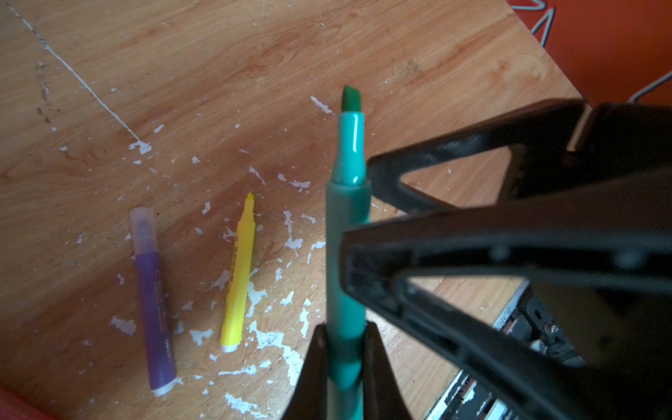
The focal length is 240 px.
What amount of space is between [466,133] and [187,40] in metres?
0.291

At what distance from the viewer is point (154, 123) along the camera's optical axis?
8.67 inches

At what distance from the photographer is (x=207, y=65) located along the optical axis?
0.800 feet

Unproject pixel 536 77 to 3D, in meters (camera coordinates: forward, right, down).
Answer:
(0.359, 0.296, -0.177)

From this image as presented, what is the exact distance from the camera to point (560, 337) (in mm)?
262

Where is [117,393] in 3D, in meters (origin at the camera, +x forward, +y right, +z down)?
(0.175, -0.167, 0.133)

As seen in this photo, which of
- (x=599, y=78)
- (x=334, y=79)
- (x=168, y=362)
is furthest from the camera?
(x=599, y=78)

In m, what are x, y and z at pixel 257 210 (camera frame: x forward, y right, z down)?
(0.225, -0.081, 0.007)

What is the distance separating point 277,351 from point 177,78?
261mm

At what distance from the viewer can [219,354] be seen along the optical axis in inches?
7.65

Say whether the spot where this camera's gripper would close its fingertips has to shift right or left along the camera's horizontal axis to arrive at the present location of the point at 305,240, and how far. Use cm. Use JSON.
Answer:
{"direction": "left", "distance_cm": 3.5}

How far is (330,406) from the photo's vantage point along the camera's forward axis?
0.064 metres

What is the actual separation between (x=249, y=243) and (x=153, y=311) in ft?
0.270

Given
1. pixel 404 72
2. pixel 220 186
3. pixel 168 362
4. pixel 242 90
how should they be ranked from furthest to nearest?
pixel 404 72 > pixel 242 90 > pixel 220 186 > pixel 168 362

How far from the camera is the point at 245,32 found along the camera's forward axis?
0.262m

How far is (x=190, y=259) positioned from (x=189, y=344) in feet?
0.209

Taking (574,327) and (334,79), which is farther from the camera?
(334,79)

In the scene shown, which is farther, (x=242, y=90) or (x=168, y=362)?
(x=242, y=90)

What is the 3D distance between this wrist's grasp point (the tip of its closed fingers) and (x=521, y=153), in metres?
0.100

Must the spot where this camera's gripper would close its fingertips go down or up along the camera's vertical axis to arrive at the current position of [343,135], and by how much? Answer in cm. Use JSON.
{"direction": "up", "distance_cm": 6.9}

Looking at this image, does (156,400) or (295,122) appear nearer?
(156,400)

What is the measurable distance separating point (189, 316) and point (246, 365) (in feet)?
0.201

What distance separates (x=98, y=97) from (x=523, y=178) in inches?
12.92

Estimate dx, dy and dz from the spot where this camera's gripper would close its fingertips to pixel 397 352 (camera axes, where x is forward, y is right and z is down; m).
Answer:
(0.133, 0.054, 0.085)

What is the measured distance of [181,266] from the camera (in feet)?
0.662

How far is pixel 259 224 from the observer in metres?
0.223

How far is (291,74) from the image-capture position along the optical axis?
0.868ft
